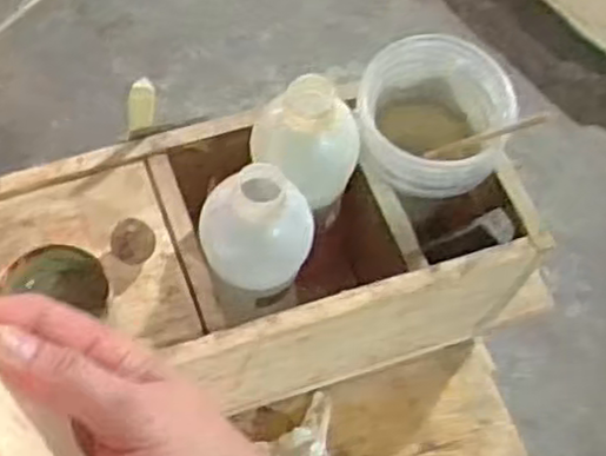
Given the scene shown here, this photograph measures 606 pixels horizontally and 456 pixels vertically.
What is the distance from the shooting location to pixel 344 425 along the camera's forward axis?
782mm

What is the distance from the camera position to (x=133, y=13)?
1.61 meters

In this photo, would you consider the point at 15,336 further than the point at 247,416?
No

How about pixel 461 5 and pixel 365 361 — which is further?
pixel 461 5

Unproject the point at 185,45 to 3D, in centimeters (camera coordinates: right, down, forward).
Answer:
(-21.2, -32.7, 156.5)

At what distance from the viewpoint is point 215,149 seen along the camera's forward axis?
0.69 m

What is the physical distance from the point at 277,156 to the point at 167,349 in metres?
0.16

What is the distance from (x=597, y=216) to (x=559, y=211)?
0.06m

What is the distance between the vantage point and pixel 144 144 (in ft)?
2.26

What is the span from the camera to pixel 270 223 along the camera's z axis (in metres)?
0.60

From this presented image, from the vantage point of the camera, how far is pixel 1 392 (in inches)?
10.89

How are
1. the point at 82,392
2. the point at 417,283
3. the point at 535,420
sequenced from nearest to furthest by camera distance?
the point at 82,392, the point at 417,283, the point at 535,420

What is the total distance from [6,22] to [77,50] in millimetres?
165

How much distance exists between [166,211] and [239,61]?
0.86m

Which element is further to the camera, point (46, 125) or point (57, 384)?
point (46, 125)

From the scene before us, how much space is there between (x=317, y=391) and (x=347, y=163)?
230 millimetres

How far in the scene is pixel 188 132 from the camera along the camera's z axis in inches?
27.35

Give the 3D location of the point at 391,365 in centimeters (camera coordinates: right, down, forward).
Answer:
(7.8, 12.4, 79.3)

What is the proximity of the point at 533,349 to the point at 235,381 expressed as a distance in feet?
2.87

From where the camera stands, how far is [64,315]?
11.96 inches

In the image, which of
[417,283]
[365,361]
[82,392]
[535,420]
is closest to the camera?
[82,392]

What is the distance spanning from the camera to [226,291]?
673 millimetres

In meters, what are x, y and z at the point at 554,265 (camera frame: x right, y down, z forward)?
(0.408, 0.063, 1.486)
